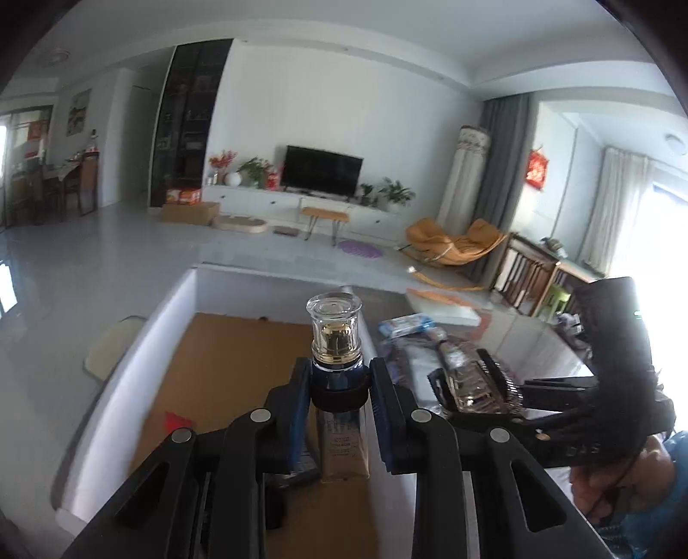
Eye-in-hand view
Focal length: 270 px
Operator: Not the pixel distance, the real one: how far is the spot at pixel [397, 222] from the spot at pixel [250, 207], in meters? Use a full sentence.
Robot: Going straight from the spot at pixel [397, 222] to the spot at pixel [250, 207] covers 1.842 meters.
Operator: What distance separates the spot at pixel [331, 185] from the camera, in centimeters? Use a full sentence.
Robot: From the lens, the spot at pixel [331, 185] is about 292.1 centimeters away.
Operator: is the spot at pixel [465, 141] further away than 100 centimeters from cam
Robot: yes
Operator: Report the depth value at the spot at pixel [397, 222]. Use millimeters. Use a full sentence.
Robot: The spot at pixel [397, 222] lies at roughly 3180 millimeters from the camera.
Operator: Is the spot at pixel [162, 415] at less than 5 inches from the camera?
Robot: no
